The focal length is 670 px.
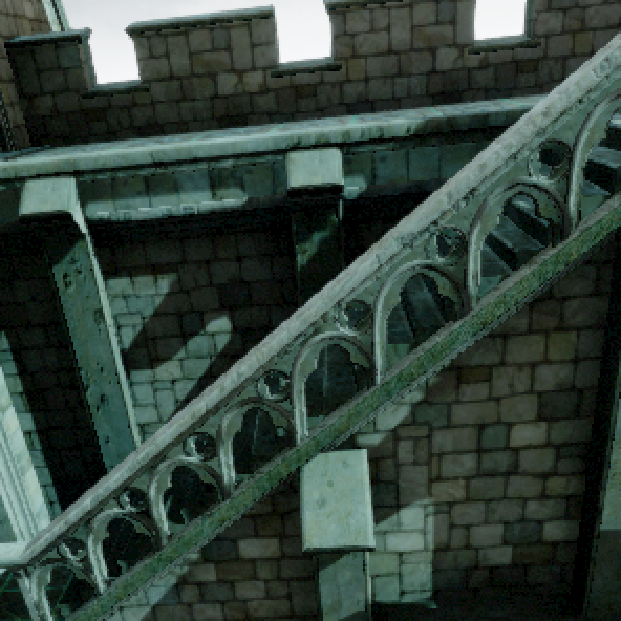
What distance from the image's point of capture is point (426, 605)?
26.0 ft

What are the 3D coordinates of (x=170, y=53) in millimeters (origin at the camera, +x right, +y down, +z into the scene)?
(-2317, -4064, 12032)

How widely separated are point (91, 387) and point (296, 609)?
14.2 ft

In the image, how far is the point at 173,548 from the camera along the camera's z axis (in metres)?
7.55

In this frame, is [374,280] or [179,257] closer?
[374,280]

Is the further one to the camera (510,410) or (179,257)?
(179,257)

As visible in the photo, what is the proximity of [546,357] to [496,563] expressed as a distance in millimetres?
2688

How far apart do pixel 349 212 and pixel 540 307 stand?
3.07 metres

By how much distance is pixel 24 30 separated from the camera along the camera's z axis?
1288cm

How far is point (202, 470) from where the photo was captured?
7379 mm

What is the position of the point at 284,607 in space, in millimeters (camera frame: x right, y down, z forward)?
(-336, 3811, 8063)

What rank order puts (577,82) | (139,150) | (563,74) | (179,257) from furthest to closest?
(563,74), (179,257), (139,150), (577,82)

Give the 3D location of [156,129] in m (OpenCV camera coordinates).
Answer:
(-2.68, -2.99, 12.35)

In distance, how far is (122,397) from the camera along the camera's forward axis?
9.65 metres

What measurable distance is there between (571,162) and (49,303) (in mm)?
6842

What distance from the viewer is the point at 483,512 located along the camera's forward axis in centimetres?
762

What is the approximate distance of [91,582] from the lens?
787 centimetres

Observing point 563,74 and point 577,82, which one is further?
point 563,74

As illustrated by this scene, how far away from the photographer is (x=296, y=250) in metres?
9.03

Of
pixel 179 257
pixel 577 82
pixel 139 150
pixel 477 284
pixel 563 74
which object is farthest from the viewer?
pixel 563 74

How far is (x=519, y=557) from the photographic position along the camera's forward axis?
7.80 m

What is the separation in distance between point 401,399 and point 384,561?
2185mm

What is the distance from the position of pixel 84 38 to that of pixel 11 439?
686 cm
